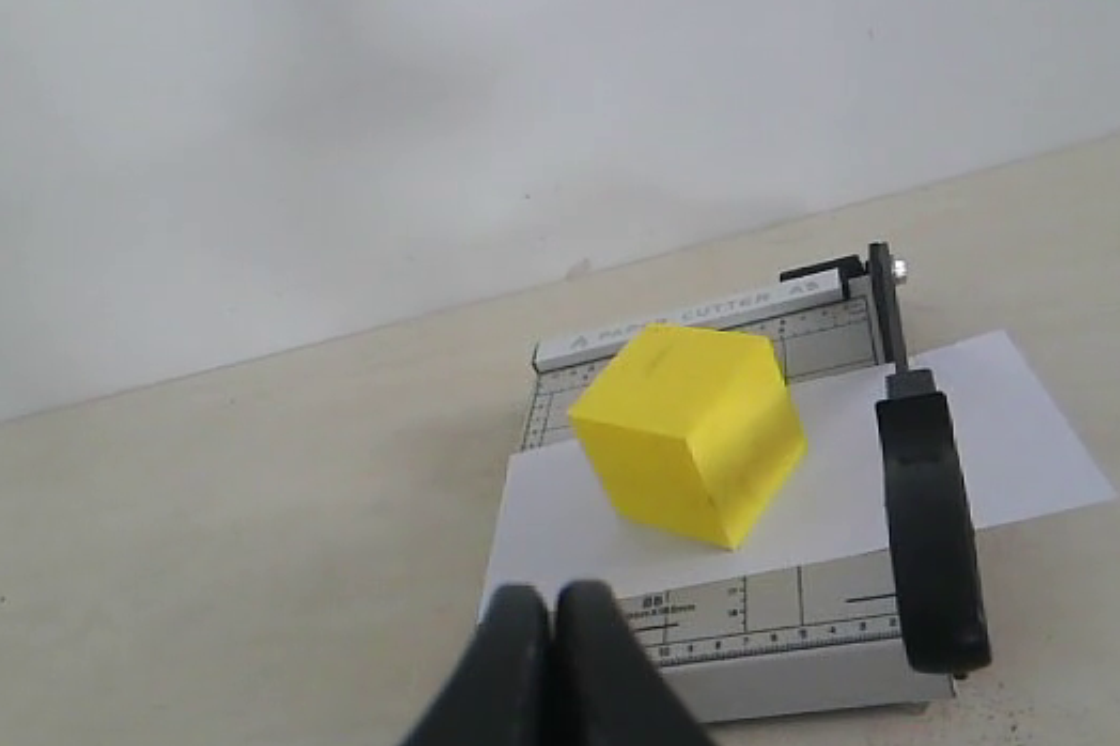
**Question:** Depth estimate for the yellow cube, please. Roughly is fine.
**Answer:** 377 mm

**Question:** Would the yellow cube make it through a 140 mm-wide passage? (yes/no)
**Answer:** yes

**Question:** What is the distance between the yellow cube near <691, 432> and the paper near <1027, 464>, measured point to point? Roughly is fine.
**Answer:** 150 mm

